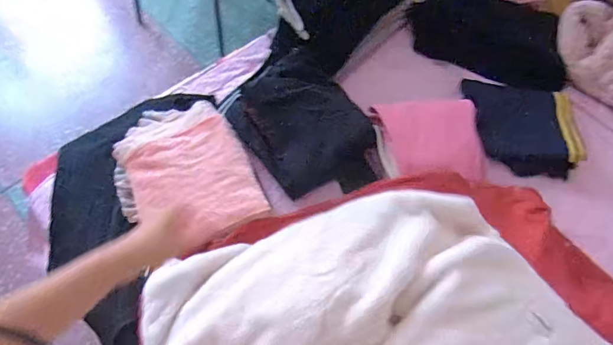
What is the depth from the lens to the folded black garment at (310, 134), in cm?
96.5
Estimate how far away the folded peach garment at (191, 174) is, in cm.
89.1
